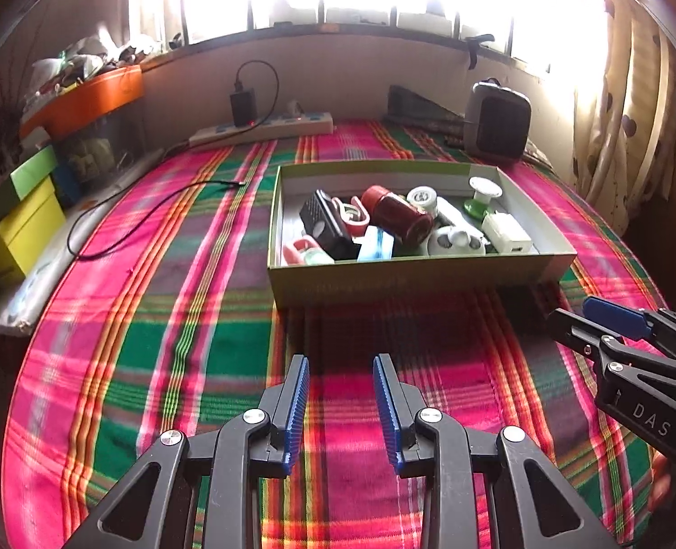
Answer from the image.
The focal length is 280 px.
Operator: The white power strip at pixel x=263, y=129 vs the white round cap at pixel x=456, y=239: is the first one farther from the camera?
Robot: Yes
Operator: ok so the surface at x=401, y=468 and the dark red jar at pixel x=398, y=212, which one is further away from the camera in this shot
Robot: The dark red jar at pixel x=398, y=212
Operator: how far behind the shallow green box at pixel x=412, y=280, depth-wise, is the blue case at pixel x=375, y=246 (centimetres)? No need to be exact.
Robot: Approx. 3 cm
Operator: Need the farther of the black remote at pixel x=324, y=224 and the green-and-white spool at pixel x=484, y=194 from the camera.
Robot: The green-and-white spool
Operator: Work out how far the shallow green box at pixel x=412, y=280 is from the dark red jar at pixel x=398, y=212. In centimetres, please. No need to be exact.
Robot: Approx. 6 cm
Operator: How far is the grey heater at pixel x=497, y=118 from the blue case at pixel x=375, y=246 (centimetres)? No need to be exact.
Robot: Approx. 35 cm
Operator: quick check: the grey heater at pixel x=497, y=118 or the white charger block at pixel x=506, y=233 closer to cam?
Robot: The white charger block
